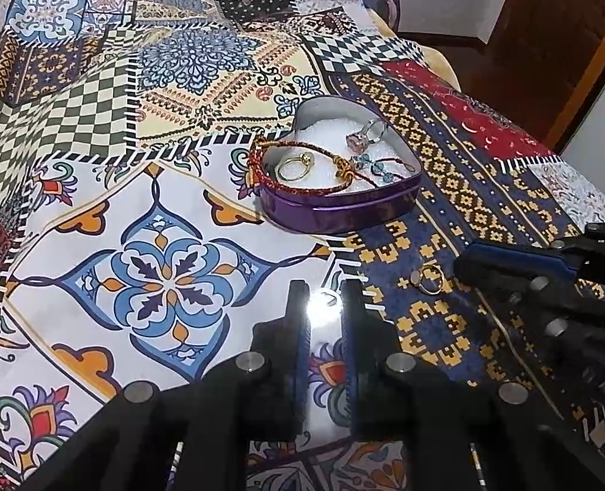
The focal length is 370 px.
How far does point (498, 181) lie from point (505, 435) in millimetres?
241

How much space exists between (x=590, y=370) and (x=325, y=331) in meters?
0.128

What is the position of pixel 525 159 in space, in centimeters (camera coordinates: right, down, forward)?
(19.8, -7.2, 27.4)

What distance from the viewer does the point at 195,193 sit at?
22.6cm

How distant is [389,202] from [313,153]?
60 mm

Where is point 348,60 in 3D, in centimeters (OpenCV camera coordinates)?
(4.6, -18.9, 33.8)

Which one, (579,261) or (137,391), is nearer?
(137,391)

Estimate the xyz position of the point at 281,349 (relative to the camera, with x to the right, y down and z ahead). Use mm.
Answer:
(-5, 26, 89)

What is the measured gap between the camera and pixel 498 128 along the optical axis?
30.0cm

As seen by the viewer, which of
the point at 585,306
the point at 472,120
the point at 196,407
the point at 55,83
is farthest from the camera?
the point at 55,83

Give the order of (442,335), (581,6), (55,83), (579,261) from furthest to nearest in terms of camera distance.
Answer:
(581,6), (55,83), (442,335), (579,261)

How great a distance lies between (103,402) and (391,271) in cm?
16.4

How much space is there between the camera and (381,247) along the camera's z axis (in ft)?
0.710

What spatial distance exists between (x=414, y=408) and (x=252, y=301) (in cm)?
12.9

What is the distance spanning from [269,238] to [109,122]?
0.542 ft

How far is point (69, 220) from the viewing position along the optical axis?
0.177 meters

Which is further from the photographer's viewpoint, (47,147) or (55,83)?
(55,83)

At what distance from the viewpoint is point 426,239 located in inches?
8.61

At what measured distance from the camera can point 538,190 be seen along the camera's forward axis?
9.85 inches

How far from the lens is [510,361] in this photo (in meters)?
0.175

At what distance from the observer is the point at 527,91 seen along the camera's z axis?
1.567 m

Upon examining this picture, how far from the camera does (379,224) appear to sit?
22.5 cm

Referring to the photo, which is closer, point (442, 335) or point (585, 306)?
point (585, 306)
